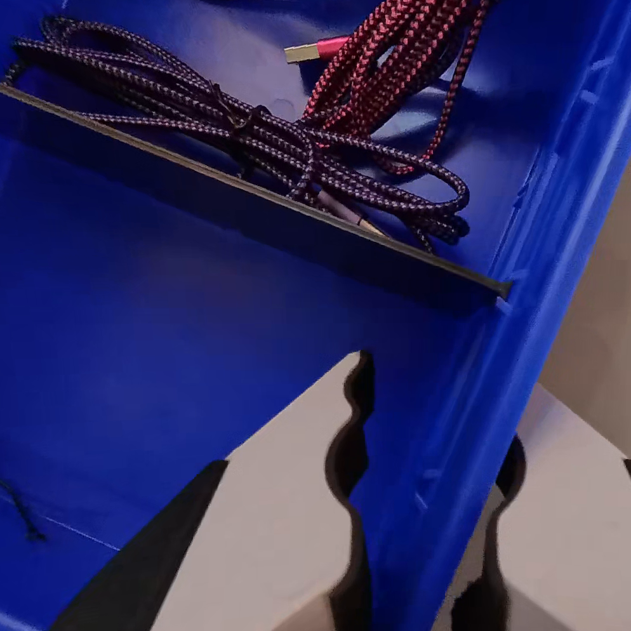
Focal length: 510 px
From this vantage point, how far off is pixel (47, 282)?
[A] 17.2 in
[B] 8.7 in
B
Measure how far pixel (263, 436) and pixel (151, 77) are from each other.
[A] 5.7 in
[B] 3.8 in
A
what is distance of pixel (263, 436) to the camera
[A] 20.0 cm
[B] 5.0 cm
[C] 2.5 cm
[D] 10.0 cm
D
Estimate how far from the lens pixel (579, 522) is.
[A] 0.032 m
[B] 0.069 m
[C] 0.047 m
B
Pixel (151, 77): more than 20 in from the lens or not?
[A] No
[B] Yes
A
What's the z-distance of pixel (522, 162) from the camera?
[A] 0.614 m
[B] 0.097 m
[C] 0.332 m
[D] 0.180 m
D
